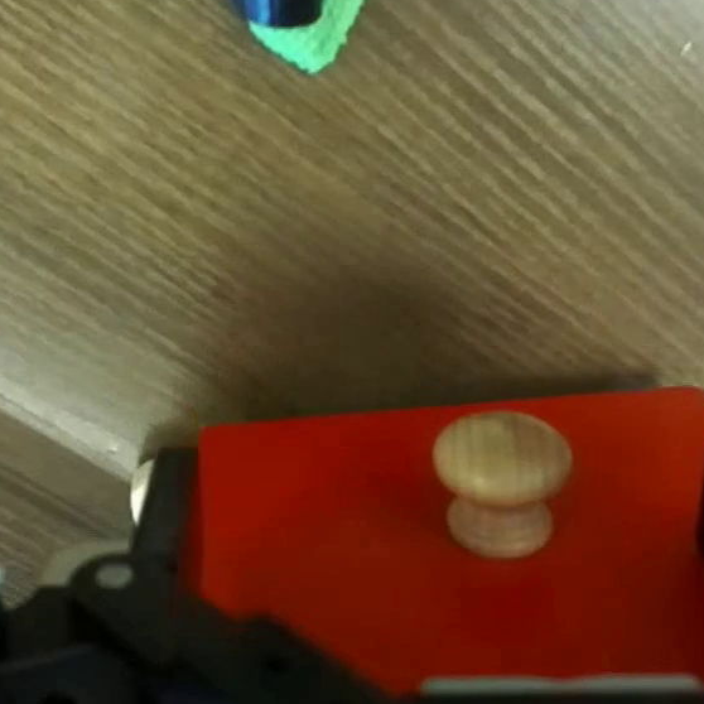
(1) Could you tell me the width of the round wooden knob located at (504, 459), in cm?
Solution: Best guess: 2.1 centimeters.
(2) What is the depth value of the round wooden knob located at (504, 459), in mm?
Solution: That's 166 millimeters.
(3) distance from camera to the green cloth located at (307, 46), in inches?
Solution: 7.2 inches, roughly.
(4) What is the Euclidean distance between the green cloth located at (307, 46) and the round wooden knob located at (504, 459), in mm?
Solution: That's roughly 89 millimeters.
